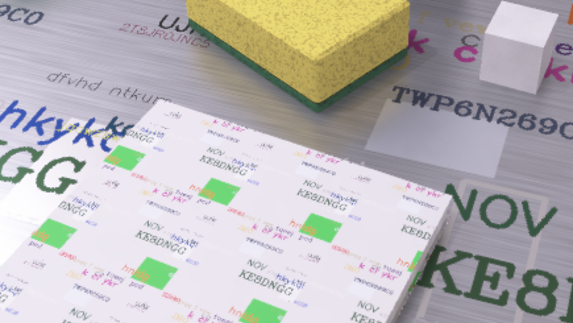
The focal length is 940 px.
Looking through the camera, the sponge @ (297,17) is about 50 cm away.
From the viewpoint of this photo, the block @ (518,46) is 49 cm away.
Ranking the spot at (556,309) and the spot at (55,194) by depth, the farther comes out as the spot at (55,194).
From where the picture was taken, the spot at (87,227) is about 43 cm away.
